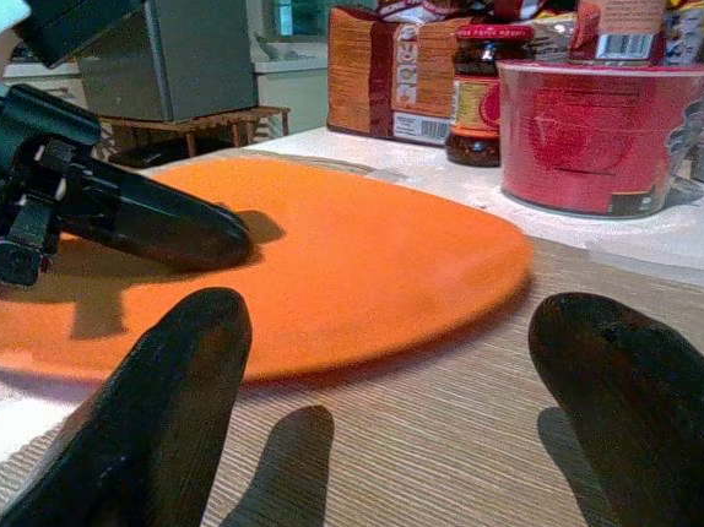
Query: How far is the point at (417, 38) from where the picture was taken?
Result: roughly 45.3 centimetres
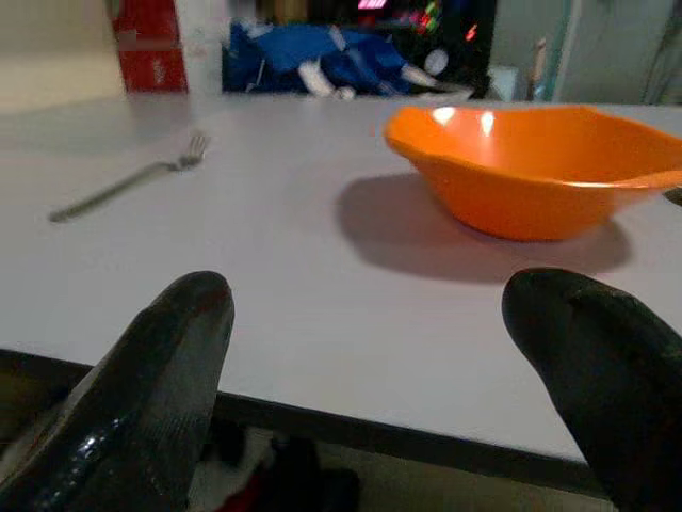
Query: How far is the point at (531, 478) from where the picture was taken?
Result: roughly 14.6 centimetres
